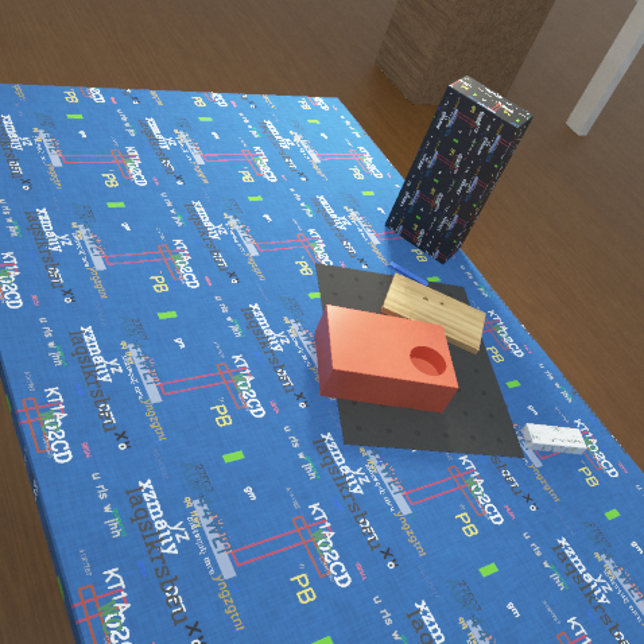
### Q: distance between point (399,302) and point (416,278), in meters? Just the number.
0.077

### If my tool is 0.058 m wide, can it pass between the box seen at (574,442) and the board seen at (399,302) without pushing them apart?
yes

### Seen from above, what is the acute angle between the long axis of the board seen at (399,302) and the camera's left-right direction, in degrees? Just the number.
17

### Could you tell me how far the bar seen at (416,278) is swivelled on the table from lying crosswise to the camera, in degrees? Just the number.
27

